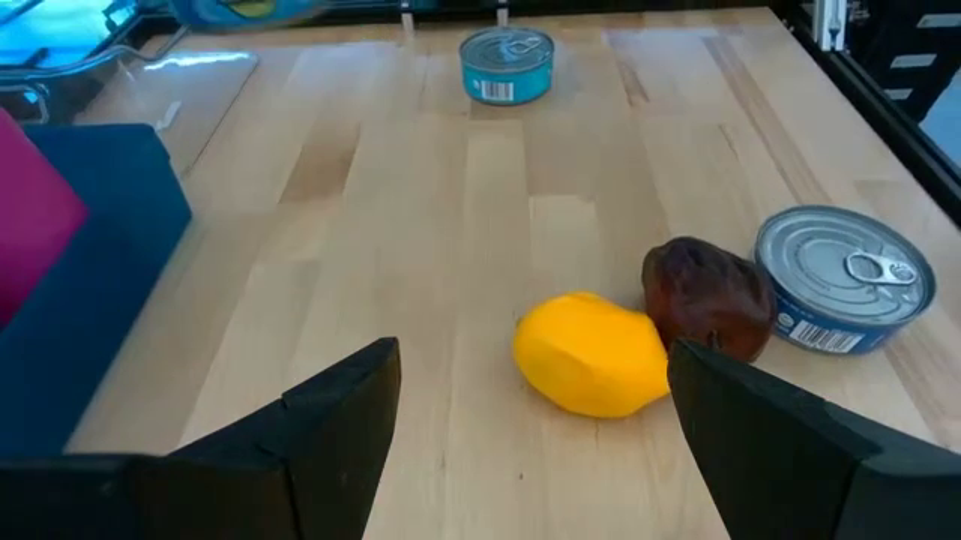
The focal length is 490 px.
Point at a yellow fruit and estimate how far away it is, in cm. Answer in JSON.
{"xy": [589, 350], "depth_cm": 23.7}
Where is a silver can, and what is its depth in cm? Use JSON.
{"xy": [852, 275], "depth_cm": 26.1}
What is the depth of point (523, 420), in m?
0.255
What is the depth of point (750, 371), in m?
0.087
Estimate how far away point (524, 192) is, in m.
0.374
